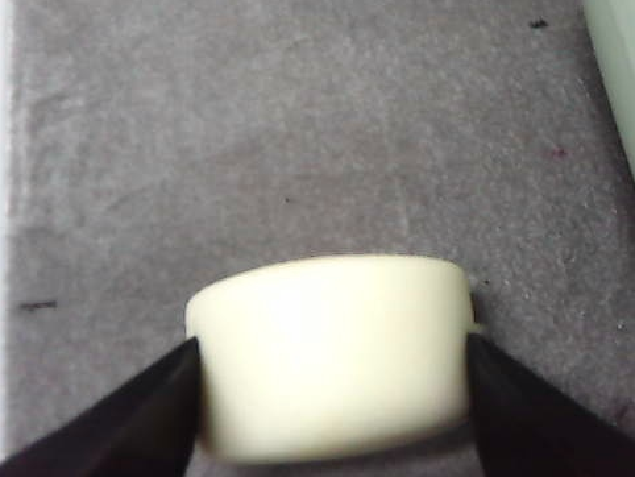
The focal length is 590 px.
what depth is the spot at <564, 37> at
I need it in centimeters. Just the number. 16.6
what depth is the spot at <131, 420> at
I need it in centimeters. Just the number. 9.0
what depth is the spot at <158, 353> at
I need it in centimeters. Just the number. 14.2
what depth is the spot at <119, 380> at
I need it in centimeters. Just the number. 14.0
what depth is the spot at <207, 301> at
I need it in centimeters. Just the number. 11.6
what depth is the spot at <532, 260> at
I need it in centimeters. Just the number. 14.8
